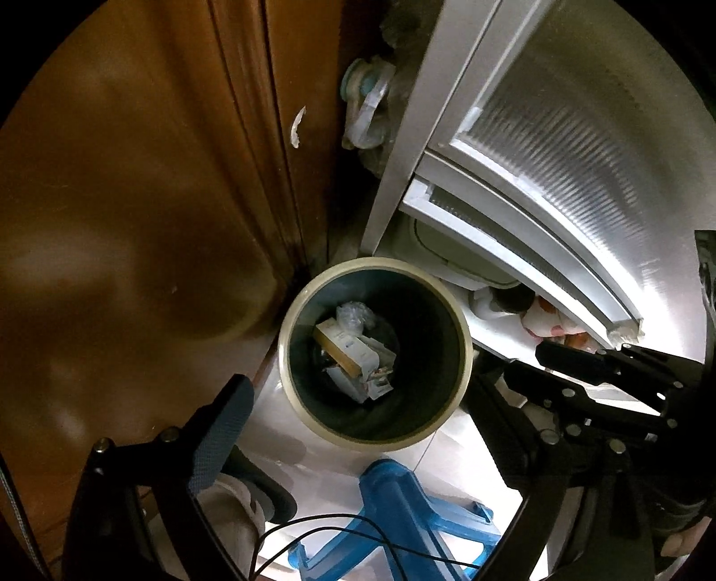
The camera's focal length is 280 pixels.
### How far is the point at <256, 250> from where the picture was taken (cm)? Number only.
18.5

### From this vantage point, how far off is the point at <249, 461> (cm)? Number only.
36.8

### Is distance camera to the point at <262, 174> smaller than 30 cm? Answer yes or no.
Yes.

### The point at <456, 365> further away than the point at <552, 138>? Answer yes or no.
Yes.

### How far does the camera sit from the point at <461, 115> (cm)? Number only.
11.7

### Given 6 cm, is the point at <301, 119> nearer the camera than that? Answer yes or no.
No.

